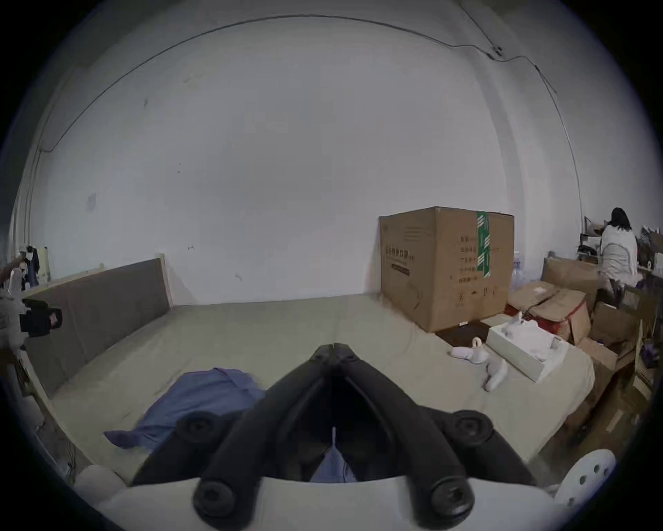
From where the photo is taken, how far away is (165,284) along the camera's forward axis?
1.053 m

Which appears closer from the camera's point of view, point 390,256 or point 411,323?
point 411,323

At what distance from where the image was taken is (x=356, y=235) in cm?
123.1

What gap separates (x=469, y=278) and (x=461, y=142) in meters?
1.312

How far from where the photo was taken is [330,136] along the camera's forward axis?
1095 millimetres

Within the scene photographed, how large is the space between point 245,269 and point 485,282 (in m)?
1.320

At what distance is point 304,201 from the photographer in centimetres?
115.2

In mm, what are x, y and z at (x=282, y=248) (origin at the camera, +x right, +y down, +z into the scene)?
(-299, -106, 1183)

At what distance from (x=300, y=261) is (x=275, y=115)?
3.280 ft

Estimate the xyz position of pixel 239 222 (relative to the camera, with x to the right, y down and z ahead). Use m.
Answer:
(-0.570, -0.273, 1.118)

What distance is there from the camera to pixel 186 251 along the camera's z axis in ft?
3.578

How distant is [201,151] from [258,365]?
4.410 ft

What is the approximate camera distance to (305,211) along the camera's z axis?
45.86 inches

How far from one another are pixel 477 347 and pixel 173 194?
1.824 m

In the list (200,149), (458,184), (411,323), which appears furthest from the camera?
(458,184)

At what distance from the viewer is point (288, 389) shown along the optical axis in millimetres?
69

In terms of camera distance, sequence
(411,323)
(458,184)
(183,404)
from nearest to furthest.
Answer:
1. (183,404)
2. (411,323)
3. (458,184)

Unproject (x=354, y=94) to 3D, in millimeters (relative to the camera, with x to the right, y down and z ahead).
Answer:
(167, -1220, 1047)

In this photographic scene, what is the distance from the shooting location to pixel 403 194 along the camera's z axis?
1223 millimetres

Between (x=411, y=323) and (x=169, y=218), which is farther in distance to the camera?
(x=169, y=218)

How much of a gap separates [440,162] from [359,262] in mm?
1001

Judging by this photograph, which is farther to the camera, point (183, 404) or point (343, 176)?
point (343, 176)

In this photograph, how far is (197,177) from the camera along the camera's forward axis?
1.021 m
